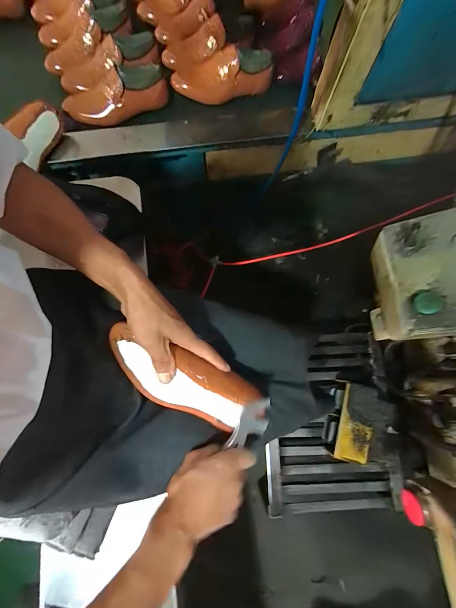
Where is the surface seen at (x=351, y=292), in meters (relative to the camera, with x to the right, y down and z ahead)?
(0.600, -0.056, 1.317)

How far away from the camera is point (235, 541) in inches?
40.92

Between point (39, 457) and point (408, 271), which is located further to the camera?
point (408, 271)

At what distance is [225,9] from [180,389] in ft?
3.18

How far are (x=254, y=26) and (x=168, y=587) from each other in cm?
109.3

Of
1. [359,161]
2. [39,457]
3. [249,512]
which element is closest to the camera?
[39,457]

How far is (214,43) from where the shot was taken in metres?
0.67

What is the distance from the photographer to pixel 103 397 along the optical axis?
363mm

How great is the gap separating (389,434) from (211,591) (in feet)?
2.73

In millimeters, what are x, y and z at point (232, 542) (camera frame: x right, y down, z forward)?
(18, 915, 1042)

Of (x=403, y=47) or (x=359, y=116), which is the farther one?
(x=359, y=116)

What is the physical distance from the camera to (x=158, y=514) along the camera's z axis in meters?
0.32

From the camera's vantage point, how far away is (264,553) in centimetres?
107.8

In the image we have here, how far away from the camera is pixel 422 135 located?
764 millimetres

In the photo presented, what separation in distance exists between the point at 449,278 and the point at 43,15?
1.20 meters

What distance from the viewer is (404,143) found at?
2.563 ft

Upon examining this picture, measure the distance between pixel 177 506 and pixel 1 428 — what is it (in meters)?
0.21

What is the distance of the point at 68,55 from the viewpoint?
2.328 feet

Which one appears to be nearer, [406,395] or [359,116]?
[359,116]

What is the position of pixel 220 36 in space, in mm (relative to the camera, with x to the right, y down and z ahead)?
(-18, -642, 654)

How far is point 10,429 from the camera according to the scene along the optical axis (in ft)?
0.81

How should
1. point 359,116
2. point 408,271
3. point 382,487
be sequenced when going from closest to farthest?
point 408,271
point 359,116
point 382,487

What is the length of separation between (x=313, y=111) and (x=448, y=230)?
0.45m
